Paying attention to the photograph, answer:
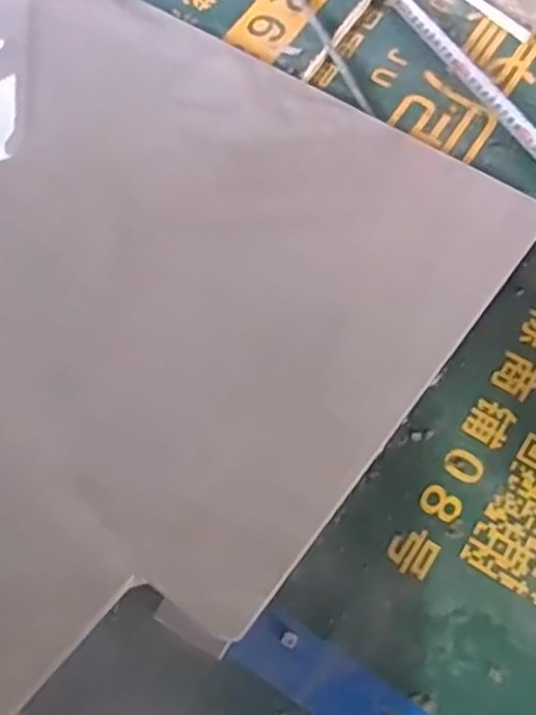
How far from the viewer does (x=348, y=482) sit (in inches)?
19.60

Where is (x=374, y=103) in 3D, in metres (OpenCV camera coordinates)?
(0.107, -0.253, 0.748)

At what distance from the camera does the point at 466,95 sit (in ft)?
2.396

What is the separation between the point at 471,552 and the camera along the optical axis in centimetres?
57.7

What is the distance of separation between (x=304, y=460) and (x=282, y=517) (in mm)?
39

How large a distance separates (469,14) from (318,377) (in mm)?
474

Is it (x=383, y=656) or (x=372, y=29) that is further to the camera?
(x=372, y=29)

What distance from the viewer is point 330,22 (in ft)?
2.601

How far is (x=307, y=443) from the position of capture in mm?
503

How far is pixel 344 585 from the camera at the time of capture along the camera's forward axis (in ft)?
1.904

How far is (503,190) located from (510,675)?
1.316 ft

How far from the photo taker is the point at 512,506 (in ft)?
1.910

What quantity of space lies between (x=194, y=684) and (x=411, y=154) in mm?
479

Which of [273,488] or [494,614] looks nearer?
[273,488]

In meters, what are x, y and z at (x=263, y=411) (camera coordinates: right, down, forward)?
(-0.001, 0.035, 0.513)

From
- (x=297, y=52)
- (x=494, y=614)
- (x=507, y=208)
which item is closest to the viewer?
(x=494, y=614)

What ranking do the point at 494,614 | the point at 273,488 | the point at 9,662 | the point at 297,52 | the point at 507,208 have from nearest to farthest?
the point at 9,662 < the point at 273,488 < the point at 494,614 < the point at 507,208 < the point at 297,52

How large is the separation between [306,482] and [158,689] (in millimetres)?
200

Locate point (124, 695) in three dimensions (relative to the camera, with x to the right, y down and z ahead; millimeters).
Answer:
(-98, 238, 568)

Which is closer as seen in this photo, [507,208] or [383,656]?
[383,656]

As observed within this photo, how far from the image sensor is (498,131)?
708 millimetres

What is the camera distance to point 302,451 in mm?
501

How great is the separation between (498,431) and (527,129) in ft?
0.984
